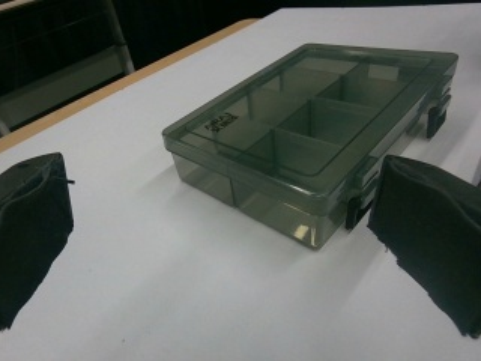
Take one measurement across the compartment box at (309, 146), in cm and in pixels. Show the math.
Real size ≈ 21.1 cm
Opposite edges: (221, 200), (456, 57)
Size in the image = √((456 - 221)² + (200 - 57)²) = 275 px
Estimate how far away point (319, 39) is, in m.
0.477
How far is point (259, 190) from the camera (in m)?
0.190
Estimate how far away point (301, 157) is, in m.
0.214
